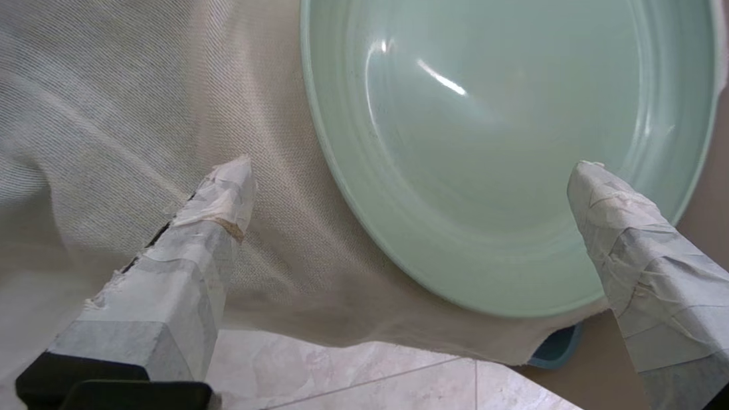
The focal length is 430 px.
- how far the spot at [711, 34] from the spot at [571, 113]
a: 15.7 cm
b: 9.7 cm
c: 25.4 cm
- b
- how far the spot at [603, 327] from the spot at [555, 185]
a: 118.6 cm
b: 24.7 cm
c: 54.1 cm
d: 11.2 cm
- d
- how far the spot at [459, 133] from the spot at [353, 266]
a: 6.0 cm
b: 11.2 cm
- a
